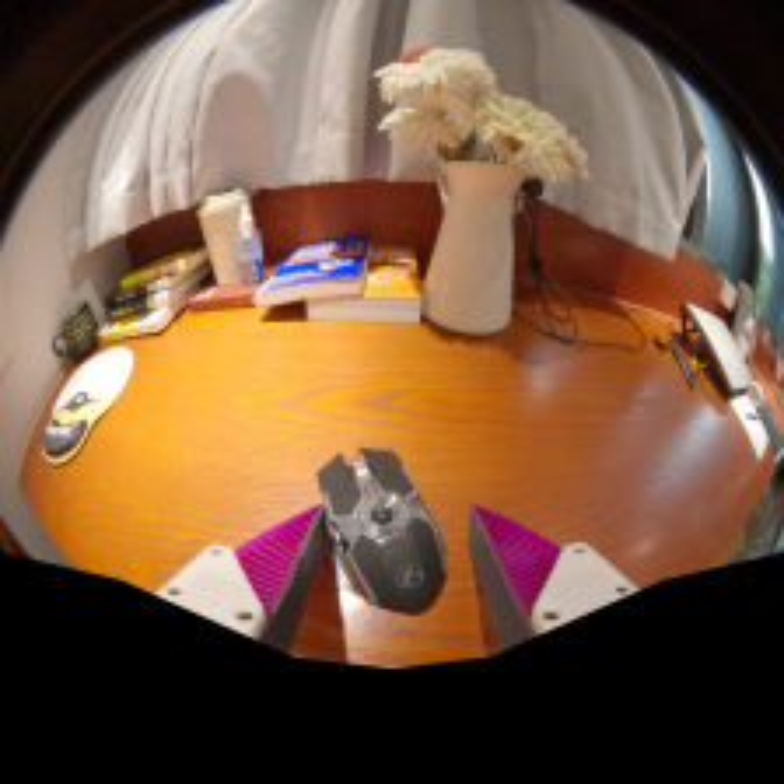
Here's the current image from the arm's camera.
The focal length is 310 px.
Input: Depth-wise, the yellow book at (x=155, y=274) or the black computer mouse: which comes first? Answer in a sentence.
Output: In the comparison between the yellow book at (x=155, y=274) and the black computer mouse, the closer to the camera is the black computer mouse.
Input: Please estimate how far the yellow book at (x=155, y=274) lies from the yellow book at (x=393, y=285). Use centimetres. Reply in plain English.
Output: Straight-line distance, the yellow book at (x=155, y=274) to the yellow book at (x=393, y=285): 42.0 cm.
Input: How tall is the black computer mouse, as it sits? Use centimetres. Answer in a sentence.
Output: The black computer mouse stands 3.5 cm high.
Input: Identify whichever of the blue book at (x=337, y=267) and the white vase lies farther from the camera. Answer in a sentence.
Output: Ranking the blue book at (x=337, y=267) and the white vase by depth, the farther comes out as the blue book.
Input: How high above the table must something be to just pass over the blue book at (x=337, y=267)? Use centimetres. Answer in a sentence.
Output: Measured up from the table, the highest point of the blue book at (x=337, y=267) is at 6.4 cm.
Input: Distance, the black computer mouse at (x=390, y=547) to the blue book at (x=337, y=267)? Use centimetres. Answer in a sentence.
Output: The distance of the black computer mouse at (x=390, y=547) from the blue book at (x=337, y=267) is about 35.8 cm.
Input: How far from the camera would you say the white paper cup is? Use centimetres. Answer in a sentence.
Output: From the viewpoint of this photo, the white paper cup is 35.1 cm away.
